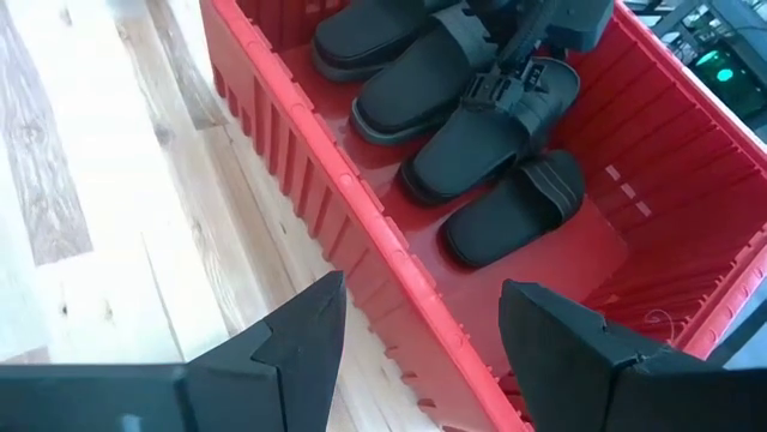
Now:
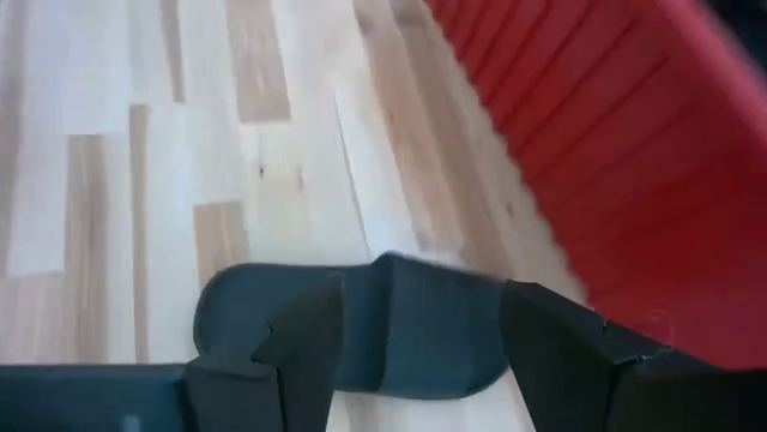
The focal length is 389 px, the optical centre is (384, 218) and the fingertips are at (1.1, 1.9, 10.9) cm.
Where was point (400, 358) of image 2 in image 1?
out of view
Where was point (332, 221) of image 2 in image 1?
[144, 338]
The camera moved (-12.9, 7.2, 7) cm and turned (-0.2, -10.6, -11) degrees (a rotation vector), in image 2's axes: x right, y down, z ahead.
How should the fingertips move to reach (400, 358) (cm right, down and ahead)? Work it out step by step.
Same point in image 1: out of view, so can't triangulate
Depth ≈ 24.9 cm
Right of the camera = (x - centre x) · depth / focal length = (400 - 384) · 24.9 / 389 = 1.0 cm
Down from the camera = (y - centre y) · depth / focal length = (358 - 218) · 24.9 / 389 = 9.0 cm
From the fingertips = (right, down, depth) - fingertips = (1.0, 9.0, 24.9) - (1.1, 1.9, 10.9) = (-0.1, 7.1, 14.0) cm
Would closing now pinch that exact spot? no
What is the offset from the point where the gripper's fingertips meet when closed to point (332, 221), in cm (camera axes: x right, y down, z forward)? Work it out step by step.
Same point in image 1: (144, 338)
Lens distortion: small
Corrected for the turn = (144, 338) rotated by (0.2, 10.6, 11) degrees = (218, 289)
Parallax in x = 218 - 332 = -114 px
Pixels from centre = 218 - 384 = -166 px
Depth = (focal length · move right - pixels from centre · move ahead) / parallax = (389 · (-12.9) - (-166) · 7) / (-114) = (-5018.1 - (-1162)) / (-114) = -3856.1 / (-114) = 33.8 cm
Right of the camera = (x - centre x) · depth / focal length = (332 - 384) · 33.8 / 389 = -4.5 cm
Down from the camera = (y - centre y) · depth / focal length = (221 - 218) · 33.8 / 389 = 0.3 cm
From the fingertips = (right, down, depth) - fingertips = (-4.5, 0.3, 33.8) - (1.1, 1.9, 10.9) = (-5.6, -1.6, 22.9) cm
Would closing now pinch that exact spot? no
